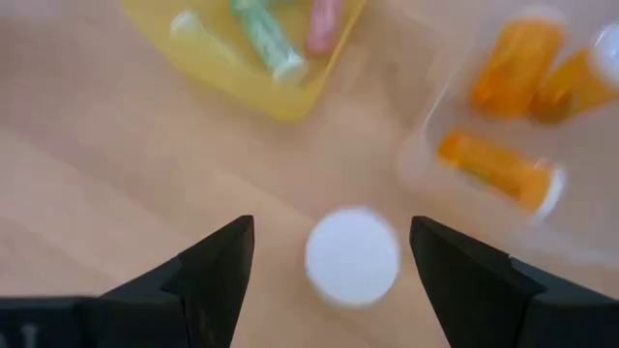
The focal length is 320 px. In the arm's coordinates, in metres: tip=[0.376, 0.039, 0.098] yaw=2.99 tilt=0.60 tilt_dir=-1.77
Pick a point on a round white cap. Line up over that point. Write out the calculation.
Round white cap: at (352, 256)
Going straight down, the gripper lands at: (328, 233)
Error right in the picture ≈ 0.012 m
Error up in the picture ≈ -0.011 m
Picture right, in the arm's axes = (cos(yaw), sin(yaw)) = (cos(2.99), sin(2.99)) = (-0.989, 0.151)
Picture up, in the arm's axes = (-sin(yaw), cos(yaw)) = (-0.151, -0.989)
Move = error right × picture right + error up × picture up = 0.012 × (-0.989, 0.151) + (-0.011) × (-0.151, -0.989) = (-0.010, 0.013) m
Target = tip + move = (0.376, 0.039) + (-0.010, 0.013) = (0.366, 0.052) m
Distance to move = √((-0.010)² + 0.013²) = 0.016 m
Lined up to begin with (within 0.02 m)? 0.016 < 0.02, so yes
